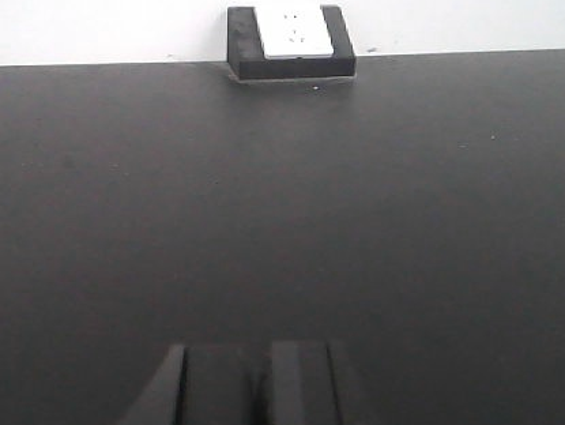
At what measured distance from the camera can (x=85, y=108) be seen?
2.232 feet

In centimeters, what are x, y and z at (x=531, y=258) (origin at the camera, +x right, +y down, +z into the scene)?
(16.5, 3.0, 45.8)

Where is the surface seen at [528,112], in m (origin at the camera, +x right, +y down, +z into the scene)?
(0.255, -0.104, 0.718)

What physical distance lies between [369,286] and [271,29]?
49.0 cm

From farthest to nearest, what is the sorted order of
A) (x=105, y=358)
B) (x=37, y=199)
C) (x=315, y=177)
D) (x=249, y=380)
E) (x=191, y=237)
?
(x=315, y=177), (x=37, y=199), (x=191, y=237), (x=105, y=358), (x=249, y=380)

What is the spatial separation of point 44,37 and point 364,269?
1.820 feet

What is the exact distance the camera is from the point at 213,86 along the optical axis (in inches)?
29.89

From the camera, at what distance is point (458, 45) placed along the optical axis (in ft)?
3.066

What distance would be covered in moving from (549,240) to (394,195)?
0.116 m

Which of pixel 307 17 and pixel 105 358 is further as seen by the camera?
pixel 307 17

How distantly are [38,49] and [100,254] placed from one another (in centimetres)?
46.3

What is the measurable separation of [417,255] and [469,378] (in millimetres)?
119

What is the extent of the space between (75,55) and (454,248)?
55.5 centimetres

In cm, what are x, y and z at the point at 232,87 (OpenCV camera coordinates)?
(-5.7, -14.0, 75.7)

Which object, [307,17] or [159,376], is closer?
[159,376]

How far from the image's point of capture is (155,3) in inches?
32.19

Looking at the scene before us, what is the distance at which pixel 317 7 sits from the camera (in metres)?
0.859

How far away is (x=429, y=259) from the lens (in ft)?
1.479

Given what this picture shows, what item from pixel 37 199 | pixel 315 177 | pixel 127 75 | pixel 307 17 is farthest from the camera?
pixel 307 17

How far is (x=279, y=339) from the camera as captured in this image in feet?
1.210

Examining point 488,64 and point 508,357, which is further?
point 488,64

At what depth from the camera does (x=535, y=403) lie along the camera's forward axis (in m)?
0.336

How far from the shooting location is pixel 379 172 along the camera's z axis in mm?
573
